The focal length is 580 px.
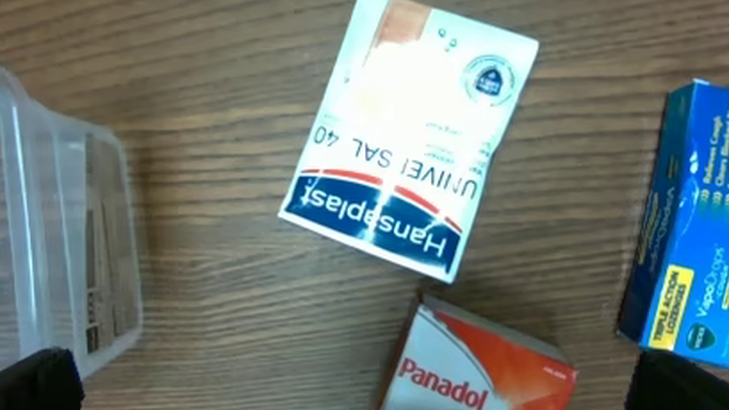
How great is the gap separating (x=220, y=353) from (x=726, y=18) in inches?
11.38

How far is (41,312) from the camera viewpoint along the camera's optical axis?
196 millimetres

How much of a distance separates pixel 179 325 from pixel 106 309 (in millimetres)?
51

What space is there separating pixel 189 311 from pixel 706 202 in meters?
0.24

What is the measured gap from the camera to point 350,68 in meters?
0.24

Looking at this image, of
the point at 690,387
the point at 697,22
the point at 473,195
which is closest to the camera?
the point at 690,387

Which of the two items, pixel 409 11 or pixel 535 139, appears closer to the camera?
pixel 409 11

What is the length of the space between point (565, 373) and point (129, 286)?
0.20 m

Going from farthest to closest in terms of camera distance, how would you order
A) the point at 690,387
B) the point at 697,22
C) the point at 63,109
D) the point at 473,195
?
the point at 63,109, the point at 697,22, the point at 473,195, the point at 690,387

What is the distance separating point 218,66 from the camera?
28.6cm

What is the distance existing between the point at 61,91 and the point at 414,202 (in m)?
0.20

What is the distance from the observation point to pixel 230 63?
286 millimetres

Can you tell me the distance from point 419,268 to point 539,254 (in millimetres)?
69

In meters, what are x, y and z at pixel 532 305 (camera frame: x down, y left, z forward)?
(0.047, -0.078, 0.276)

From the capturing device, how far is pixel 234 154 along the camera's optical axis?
0.938 feet

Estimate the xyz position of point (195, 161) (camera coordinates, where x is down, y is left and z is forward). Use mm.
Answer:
(-22, 85, 288)

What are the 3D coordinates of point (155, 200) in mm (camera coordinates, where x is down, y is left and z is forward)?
(-2, 106, 289)

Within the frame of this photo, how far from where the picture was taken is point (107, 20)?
290 millimetres

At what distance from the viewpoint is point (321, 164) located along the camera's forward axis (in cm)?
24.4

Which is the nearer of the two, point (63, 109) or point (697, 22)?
point (697, 22)

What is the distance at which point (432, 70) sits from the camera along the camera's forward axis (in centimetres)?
24.0

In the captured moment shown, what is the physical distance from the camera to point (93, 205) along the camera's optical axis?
24.3cm
